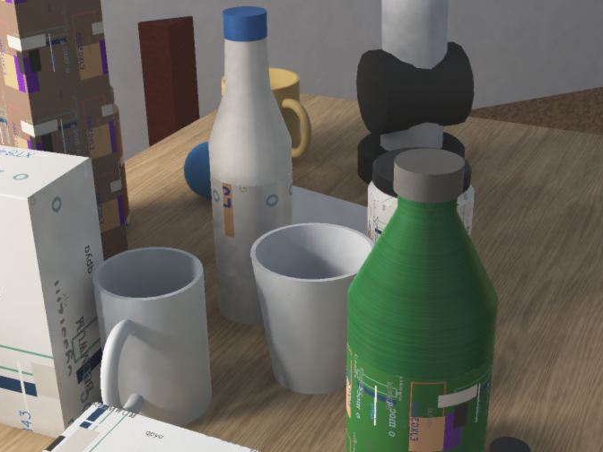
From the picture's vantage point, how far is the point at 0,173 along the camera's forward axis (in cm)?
52.5

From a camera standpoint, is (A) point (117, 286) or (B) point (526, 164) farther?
(B) point (526, 164)

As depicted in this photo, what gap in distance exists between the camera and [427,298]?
1.277 feet

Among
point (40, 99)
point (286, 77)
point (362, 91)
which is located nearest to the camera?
point (40, 99)

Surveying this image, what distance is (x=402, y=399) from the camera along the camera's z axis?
40.6cm

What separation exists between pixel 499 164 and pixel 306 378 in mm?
450

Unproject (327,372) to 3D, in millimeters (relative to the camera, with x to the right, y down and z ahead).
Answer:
(17, 97, 599)

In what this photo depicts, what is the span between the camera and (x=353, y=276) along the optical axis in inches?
22.17

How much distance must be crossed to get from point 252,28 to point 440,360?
29.7 centimetres

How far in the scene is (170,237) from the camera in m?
0.821

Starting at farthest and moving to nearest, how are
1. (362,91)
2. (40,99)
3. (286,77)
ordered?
(286,77) → (362,91) → (40,99)

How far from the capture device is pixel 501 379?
2.036 feet

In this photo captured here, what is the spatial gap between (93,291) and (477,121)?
640 mm

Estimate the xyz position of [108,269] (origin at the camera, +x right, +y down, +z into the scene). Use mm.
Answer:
(-124, 28, 577)

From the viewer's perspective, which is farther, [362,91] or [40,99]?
[362,91]

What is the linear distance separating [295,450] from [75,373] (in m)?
0.146

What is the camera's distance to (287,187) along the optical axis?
65.5 cm

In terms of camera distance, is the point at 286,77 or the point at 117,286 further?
the point at 286,77

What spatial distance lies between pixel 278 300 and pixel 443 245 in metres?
0.202

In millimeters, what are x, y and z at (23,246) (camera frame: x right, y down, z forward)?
(-157, 11, 508)

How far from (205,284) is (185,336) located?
7.43 inches

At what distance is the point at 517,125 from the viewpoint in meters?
1.072

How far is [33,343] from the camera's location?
540 millimetres
